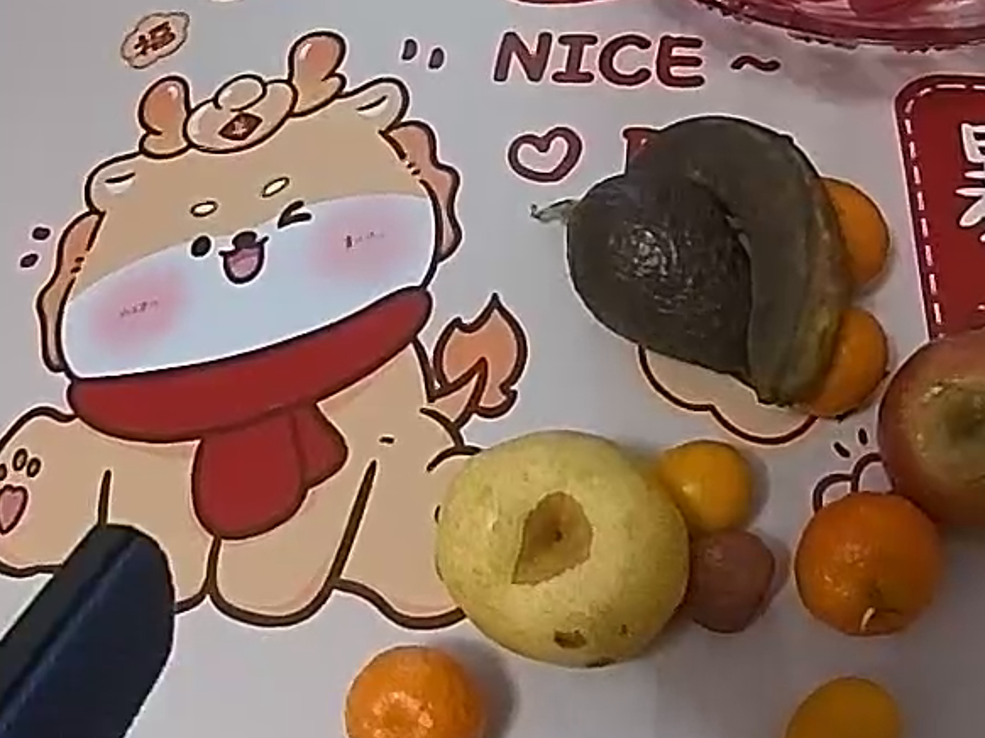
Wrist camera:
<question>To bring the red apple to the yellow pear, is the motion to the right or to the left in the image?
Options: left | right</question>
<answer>left</answer>
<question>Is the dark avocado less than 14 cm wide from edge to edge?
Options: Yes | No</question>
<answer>Yes</answer>
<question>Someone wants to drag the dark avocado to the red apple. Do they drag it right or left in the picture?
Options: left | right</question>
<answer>right</answer>
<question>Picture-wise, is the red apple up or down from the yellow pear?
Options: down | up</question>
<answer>up</answer>
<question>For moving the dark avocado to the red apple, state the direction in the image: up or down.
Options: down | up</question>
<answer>down</answer>
